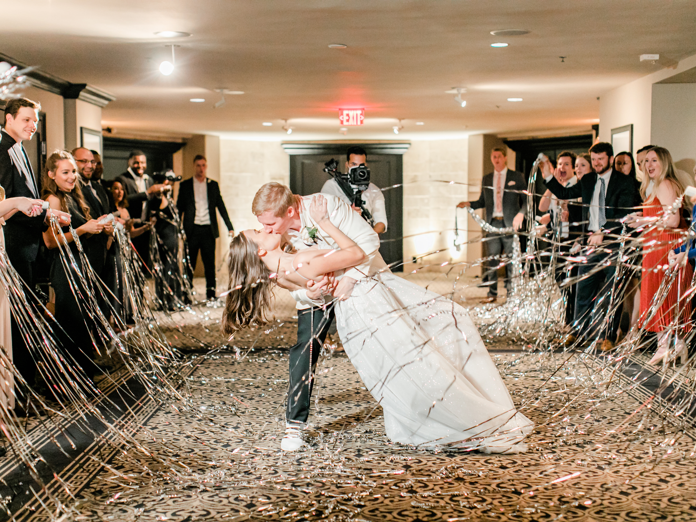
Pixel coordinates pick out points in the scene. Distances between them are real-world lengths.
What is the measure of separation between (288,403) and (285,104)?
6.15 meters

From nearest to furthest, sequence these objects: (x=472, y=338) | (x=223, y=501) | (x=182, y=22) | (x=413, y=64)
1. (x=223, y=501)
2. (x=472, y=338)
3. (x=182, y=22)
4. (x=413, y=64)

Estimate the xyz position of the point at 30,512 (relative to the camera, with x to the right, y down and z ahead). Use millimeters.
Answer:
(-1089, 864, 2389)

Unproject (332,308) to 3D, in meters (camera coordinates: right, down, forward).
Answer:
(-0.07, 0.21, 3.13)

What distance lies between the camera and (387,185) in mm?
13696

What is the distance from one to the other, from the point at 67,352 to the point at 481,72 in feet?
14.4

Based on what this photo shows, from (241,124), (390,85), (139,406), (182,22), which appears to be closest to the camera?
(139,406)

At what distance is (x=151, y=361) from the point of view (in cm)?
346

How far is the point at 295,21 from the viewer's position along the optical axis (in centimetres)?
451

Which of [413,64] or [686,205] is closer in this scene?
[686,205]

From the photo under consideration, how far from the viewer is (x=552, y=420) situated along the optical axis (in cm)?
346

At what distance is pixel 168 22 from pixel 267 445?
2.91 metres

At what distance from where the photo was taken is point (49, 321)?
449 centimetres

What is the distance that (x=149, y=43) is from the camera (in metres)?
5.23

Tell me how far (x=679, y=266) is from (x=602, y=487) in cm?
87

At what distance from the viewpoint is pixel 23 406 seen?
275 centimetres

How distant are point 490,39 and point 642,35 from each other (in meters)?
1.05

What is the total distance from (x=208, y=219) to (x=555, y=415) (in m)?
5.56

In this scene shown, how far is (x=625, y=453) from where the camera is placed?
9.78ft

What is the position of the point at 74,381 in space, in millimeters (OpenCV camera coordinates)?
(-1428, 631, 3634)

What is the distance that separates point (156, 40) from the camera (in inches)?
202

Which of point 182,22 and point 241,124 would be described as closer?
point 182,22

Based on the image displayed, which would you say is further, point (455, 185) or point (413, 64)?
point (455, 185)
